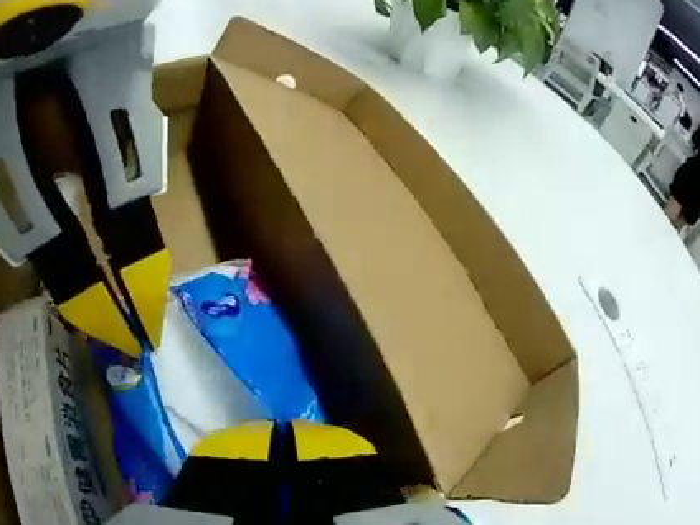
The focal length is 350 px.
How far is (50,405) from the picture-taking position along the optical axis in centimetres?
8.5

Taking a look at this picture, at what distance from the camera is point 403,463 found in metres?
0.10

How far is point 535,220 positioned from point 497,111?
10.25 inches

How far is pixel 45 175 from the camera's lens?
0.265ft

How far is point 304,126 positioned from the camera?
0.713ft

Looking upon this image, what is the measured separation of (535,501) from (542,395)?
10.6 cm

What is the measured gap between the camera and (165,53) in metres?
0.40

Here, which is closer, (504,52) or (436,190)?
(436,190)

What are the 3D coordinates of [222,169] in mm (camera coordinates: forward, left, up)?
(214, 83, 63)

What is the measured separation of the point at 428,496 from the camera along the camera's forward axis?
0.09 m

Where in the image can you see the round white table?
(644, 258)

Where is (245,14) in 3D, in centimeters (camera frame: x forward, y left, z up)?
(57.1, 19.1, 52.7)

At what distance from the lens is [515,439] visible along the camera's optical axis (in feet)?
0.39

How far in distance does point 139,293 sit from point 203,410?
55 mm

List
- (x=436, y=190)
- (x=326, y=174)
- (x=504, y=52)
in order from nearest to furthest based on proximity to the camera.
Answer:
(x=326, y=174) < (x=436, y=190) < (x=504, y=52)

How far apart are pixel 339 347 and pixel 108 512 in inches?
4.90

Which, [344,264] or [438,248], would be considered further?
[438,248]

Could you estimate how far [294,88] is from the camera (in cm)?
27.6
